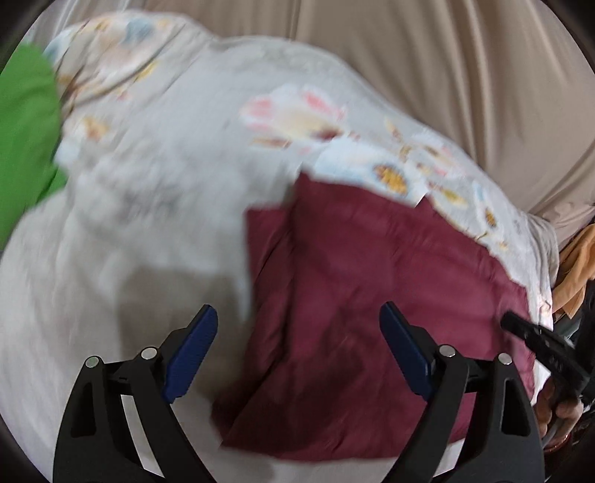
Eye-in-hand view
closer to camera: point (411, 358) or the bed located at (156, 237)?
point (411, 358)
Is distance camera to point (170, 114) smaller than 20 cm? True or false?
false
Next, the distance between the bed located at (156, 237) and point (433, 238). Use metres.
about 0.250 m
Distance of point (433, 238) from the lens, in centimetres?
about 19.6 cm
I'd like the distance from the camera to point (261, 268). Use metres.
about 0.164 m
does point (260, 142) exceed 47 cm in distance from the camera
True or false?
false
